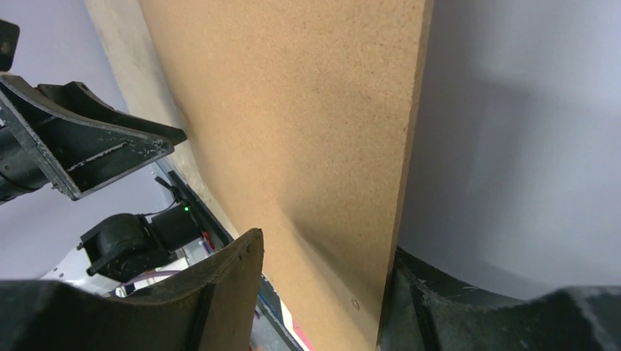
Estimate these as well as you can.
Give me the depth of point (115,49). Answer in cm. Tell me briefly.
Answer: 47.2 centimeters, roughly.
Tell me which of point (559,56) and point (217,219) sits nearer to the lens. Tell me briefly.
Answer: Pretty sure it's point (559,56).
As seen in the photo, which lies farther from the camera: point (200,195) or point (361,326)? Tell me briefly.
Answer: point (200,195)
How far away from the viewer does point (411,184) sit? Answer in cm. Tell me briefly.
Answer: Somewhere near 12.3 centimeters.
